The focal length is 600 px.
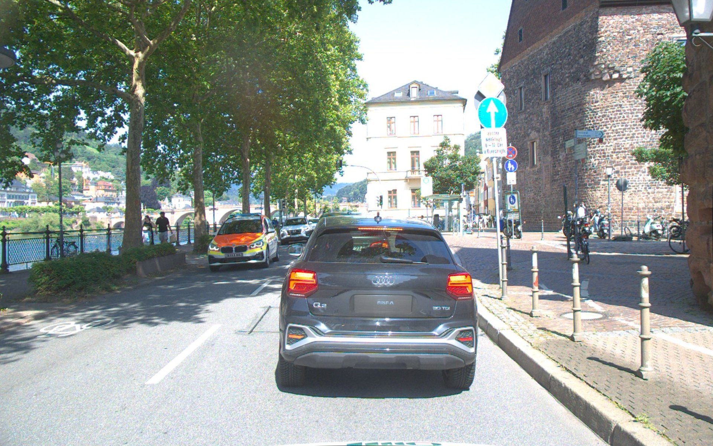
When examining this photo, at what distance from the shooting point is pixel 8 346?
25.9ft

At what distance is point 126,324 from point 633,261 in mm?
13427

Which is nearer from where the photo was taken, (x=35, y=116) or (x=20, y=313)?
(x=20, y=313)

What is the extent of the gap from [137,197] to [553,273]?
12.6 metres

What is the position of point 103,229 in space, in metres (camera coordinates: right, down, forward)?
(-10.30, 0.38, 23.84)

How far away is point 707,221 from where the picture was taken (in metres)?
7.66

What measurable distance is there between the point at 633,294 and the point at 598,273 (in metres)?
3.69

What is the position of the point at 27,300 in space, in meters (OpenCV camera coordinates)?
(-6.58, 1.51, 11.77)

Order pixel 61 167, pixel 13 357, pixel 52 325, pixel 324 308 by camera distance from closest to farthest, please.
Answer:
pixel 324 308 → pixel 13 357 → pixel 52 325 → pixel 61 167

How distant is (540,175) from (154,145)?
29438mm

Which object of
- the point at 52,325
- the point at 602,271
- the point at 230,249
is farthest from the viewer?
the point at 230,249

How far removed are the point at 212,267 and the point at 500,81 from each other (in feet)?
41.6

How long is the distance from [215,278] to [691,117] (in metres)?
11.7

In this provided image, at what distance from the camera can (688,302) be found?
855cm

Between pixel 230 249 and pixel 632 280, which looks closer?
pixel 632 280

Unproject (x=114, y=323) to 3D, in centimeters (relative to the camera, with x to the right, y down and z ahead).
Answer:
(-384, 153, 930)

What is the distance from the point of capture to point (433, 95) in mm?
69193

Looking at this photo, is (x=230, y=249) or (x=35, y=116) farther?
(x=35, y=116)

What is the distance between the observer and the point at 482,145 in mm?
10794

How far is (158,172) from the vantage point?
39.7 meters

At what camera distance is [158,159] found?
1477 inches

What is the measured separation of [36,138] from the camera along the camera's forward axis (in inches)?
890

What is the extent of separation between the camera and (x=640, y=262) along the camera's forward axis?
52.0 ft
